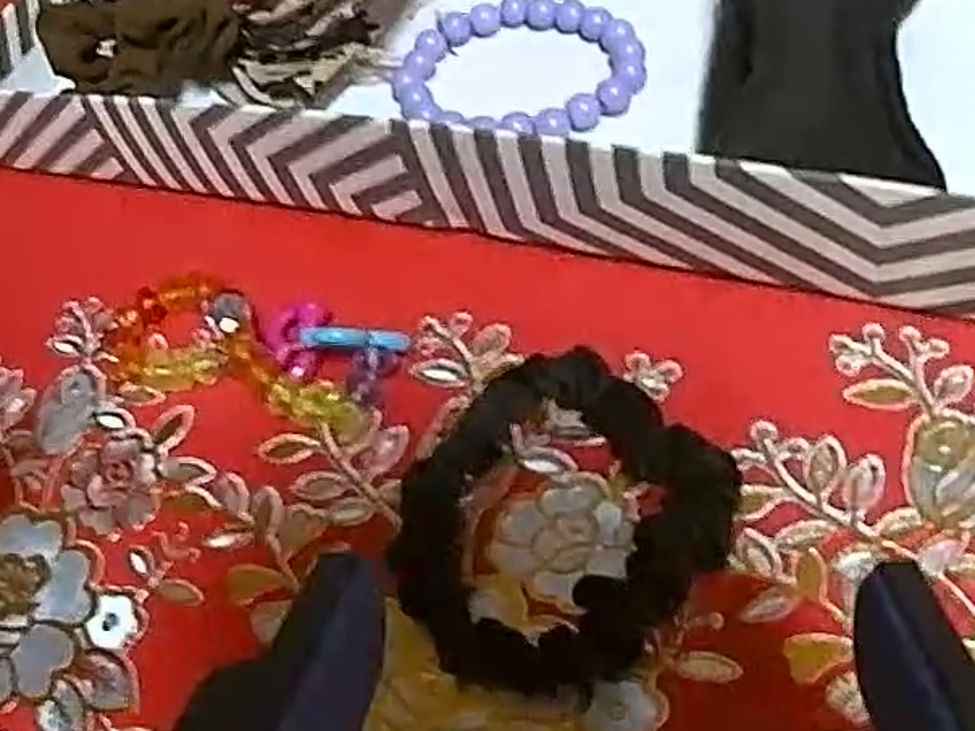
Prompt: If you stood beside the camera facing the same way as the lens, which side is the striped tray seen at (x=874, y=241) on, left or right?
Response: right

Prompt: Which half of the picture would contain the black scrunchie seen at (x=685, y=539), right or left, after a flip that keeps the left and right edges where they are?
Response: right

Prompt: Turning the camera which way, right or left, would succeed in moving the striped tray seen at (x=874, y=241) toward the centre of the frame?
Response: right

